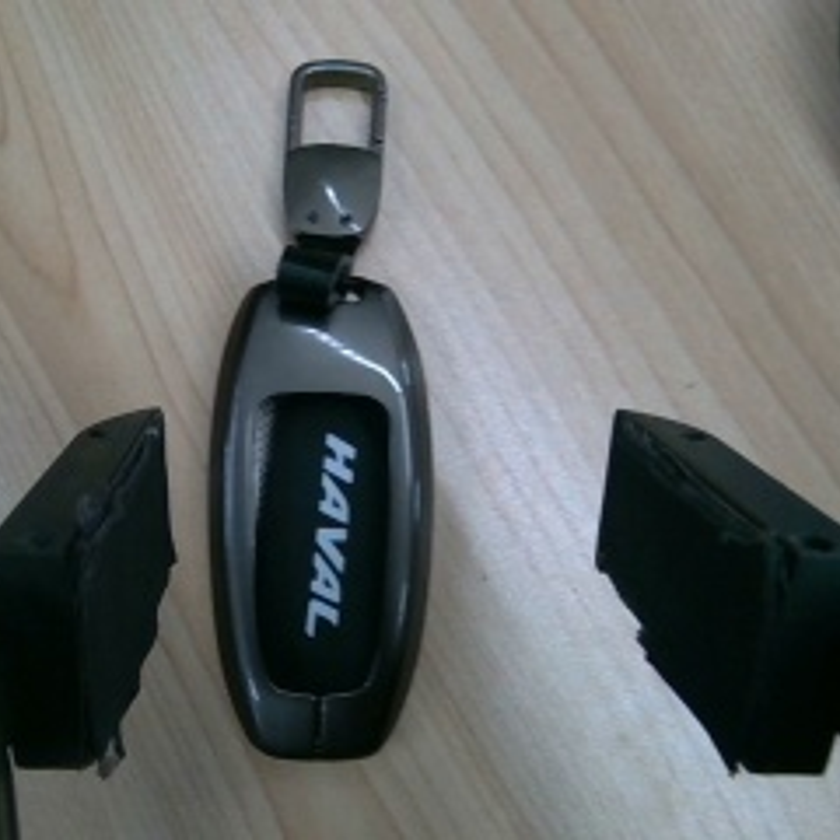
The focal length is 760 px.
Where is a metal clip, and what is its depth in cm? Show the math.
Pixel: (334, 173)
Opposite edges: (289, 152), (379, 158)
Span in pixels = √((379 - 289)² + (158 - 152)²) = 90 px
True span ≈ 1.9 cm
Depth = focal length · true span / span in pixels = 760 · 1.9 / 90 = 16.0 cm
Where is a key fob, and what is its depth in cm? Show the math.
Pixel: (320, 498)
Opposite edges: (320, 313), (320, 757)
Span in pixels = 757 - 313 = 444 px
True span ≈ 8.0 cm
Depth = focal length · true span / span in pixels = 760 · 8.0 / 444 = 13.7 cm
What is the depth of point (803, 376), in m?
0.159
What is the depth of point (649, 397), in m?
0.158
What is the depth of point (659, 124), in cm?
16.8
